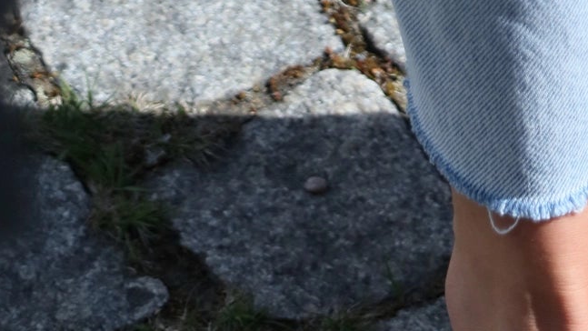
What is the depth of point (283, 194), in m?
1.081
